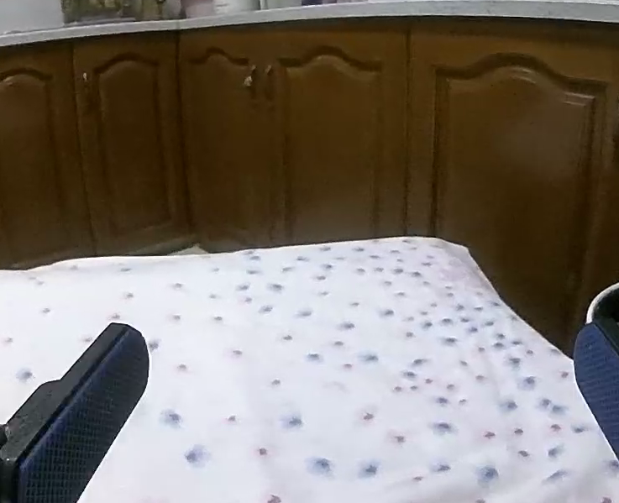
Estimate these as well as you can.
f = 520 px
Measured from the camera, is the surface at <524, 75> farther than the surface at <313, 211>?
No.
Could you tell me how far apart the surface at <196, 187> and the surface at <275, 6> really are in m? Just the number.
0.64
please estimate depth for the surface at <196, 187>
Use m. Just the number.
1.68
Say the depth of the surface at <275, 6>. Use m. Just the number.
1.48
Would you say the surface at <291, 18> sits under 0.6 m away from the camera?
No.
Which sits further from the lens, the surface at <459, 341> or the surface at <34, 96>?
surface at <34, 96>
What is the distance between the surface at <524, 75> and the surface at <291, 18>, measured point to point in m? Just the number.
0.59
